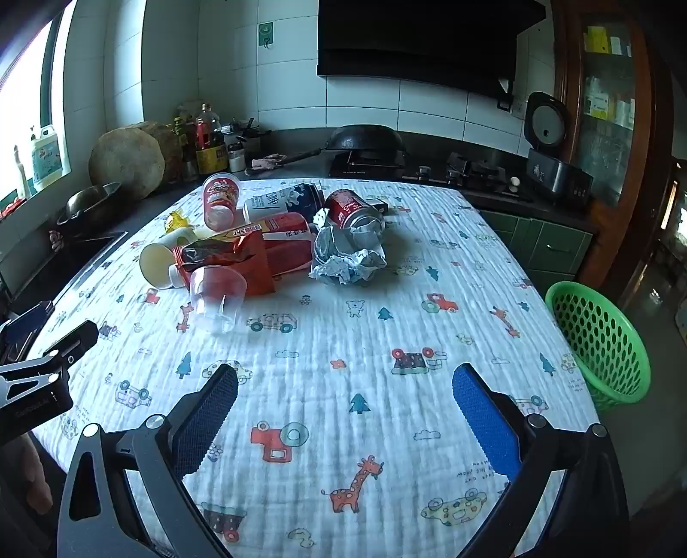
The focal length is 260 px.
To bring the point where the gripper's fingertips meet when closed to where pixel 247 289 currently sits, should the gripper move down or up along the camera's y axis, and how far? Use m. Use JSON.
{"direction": "up", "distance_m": 0.040}

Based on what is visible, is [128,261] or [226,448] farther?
[128,261]

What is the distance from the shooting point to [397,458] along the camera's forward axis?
0.537 feet

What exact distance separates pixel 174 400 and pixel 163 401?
1.3cm

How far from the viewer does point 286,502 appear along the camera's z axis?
0.14m

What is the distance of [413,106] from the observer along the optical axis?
0.95 meters

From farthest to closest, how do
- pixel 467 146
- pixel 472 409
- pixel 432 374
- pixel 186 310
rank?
pixel 467 146 → pixel 186 310 → pixel 432 374 → pixel 472 409

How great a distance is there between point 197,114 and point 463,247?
1.24 meters

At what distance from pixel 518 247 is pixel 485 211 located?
0.697 ft

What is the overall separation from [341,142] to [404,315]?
0.81m

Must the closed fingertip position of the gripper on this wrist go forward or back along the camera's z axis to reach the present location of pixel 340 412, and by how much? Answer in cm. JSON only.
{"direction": "forward", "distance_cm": 6.5}

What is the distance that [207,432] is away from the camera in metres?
0.08

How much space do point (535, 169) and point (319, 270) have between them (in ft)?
3.67

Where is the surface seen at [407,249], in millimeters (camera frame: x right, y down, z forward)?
(99, -66, 389)

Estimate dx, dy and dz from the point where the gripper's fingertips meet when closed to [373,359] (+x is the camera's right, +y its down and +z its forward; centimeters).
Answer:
(2.7, 2.5, 10.6)

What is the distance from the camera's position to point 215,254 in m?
0.24

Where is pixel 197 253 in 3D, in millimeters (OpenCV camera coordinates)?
(-148, -39, 240)

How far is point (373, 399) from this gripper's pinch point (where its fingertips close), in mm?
93

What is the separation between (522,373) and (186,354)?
1.123 feet

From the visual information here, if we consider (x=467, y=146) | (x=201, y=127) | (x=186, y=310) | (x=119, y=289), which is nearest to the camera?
(x=186, y=310)

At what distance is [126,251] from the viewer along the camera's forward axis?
1.323 ft

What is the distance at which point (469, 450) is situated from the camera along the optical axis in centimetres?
16.2

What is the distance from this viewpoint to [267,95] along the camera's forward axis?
37.13 inches

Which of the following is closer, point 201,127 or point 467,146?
point 201,127

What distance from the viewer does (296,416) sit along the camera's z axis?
0.622ft

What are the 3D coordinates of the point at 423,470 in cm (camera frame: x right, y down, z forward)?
(5.9, 13.0, 15.4)

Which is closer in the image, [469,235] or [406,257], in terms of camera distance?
[406,257]
